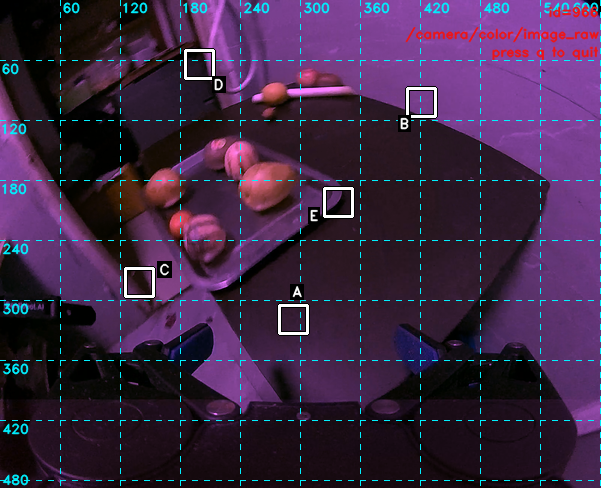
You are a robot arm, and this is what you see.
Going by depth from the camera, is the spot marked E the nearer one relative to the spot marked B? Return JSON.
{"estimate": true}
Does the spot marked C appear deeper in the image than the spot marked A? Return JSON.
{"estimate": true}
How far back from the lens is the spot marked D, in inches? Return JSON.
{"estimate_in": 39.7}
